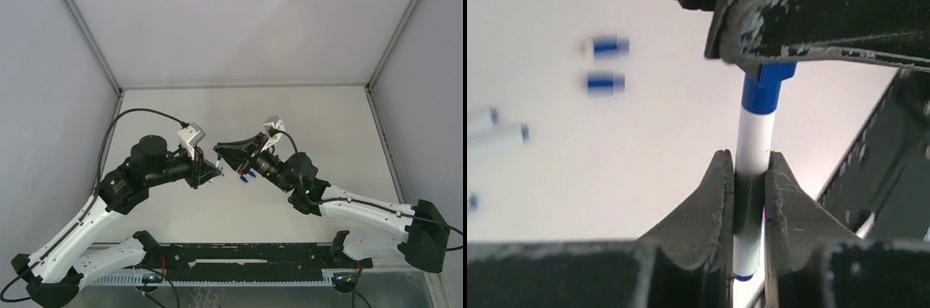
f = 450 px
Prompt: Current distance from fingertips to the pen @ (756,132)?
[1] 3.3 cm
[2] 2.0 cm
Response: 1

